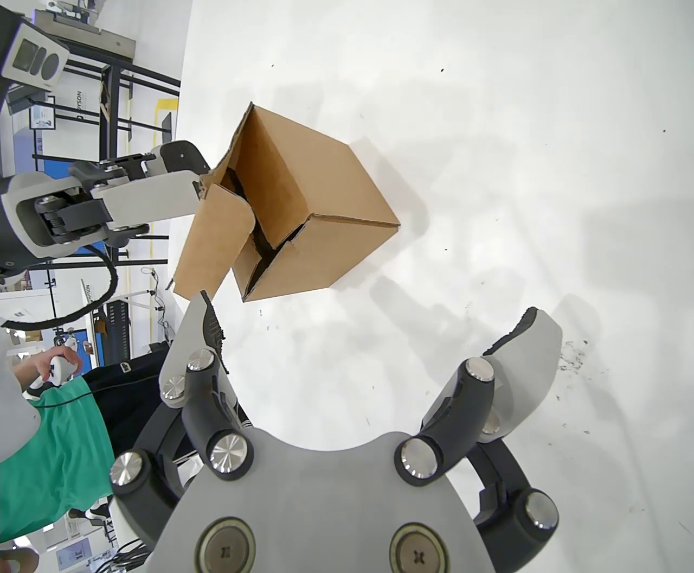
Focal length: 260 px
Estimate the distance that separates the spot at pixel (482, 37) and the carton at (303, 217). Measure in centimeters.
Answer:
13.8 cm
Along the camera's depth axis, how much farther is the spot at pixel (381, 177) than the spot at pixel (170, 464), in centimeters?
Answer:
10.5 cm
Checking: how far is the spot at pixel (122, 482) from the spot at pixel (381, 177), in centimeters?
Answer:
19.0 cm
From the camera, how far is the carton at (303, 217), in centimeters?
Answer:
12.1 cm
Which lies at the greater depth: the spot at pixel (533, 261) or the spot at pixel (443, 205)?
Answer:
the spot at pixel (443, 205)
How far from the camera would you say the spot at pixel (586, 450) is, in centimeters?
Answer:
11.4 cm
